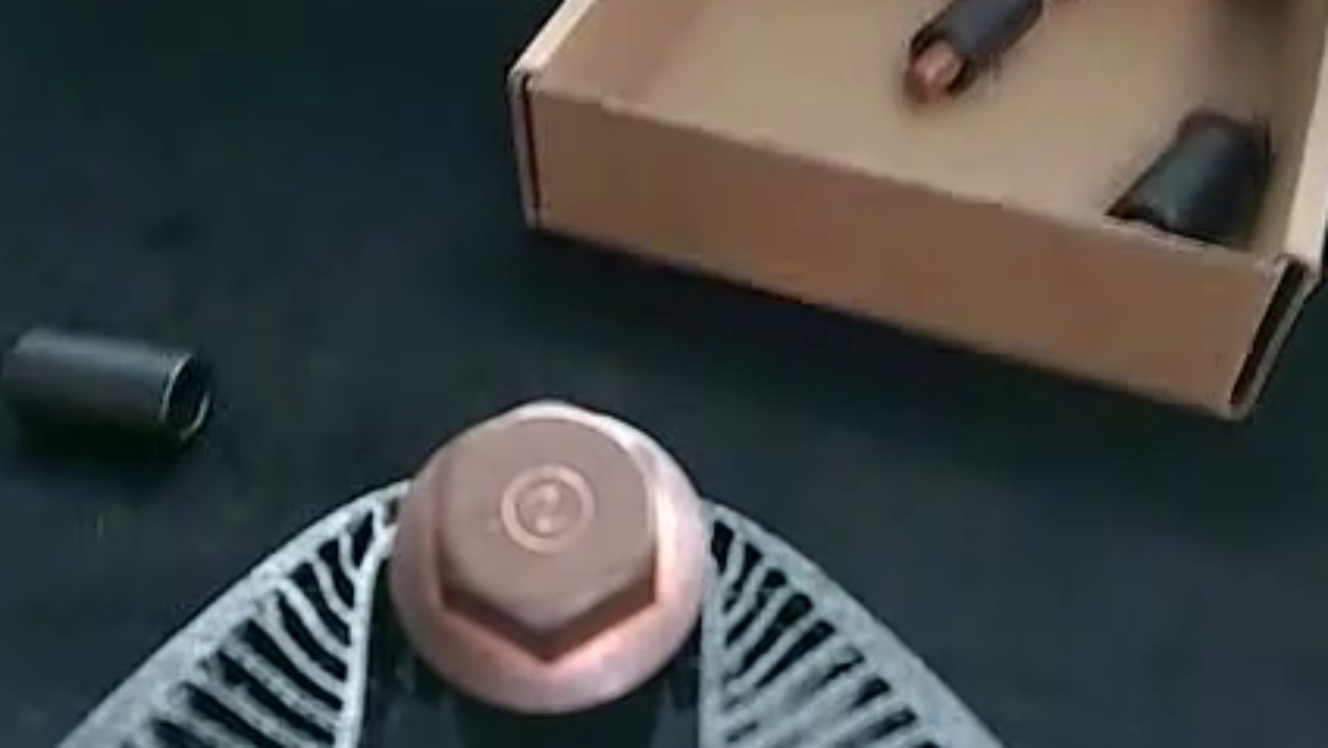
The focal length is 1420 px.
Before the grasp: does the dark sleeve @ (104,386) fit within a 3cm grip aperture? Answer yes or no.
yes
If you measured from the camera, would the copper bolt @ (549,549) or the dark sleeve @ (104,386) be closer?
copper bolt
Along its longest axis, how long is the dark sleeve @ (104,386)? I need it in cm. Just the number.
4
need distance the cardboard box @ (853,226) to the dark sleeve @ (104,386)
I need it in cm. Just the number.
14
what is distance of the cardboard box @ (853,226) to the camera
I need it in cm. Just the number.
27
